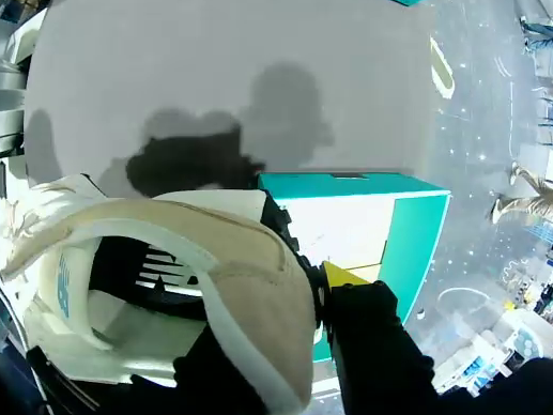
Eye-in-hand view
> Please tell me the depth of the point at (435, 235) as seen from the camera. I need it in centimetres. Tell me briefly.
Measured from the camera, the point at (435, 235) is 32.1 centimetres away.
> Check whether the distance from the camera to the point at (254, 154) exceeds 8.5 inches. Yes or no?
yes
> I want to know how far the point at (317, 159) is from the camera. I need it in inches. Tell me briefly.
The point at (317, 159) is at a depth of 15.2 inches.
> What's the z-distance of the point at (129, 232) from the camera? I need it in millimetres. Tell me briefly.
From where the picture was taken, the point at (129, 232) is about 83 millimetres away.
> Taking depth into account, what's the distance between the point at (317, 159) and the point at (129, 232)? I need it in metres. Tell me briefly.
Measured point to point, the point at (317, 159) and the point at (129, 232) are 0.346 metres apart.
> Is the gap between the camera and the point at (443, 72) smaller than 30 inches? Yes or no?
yes
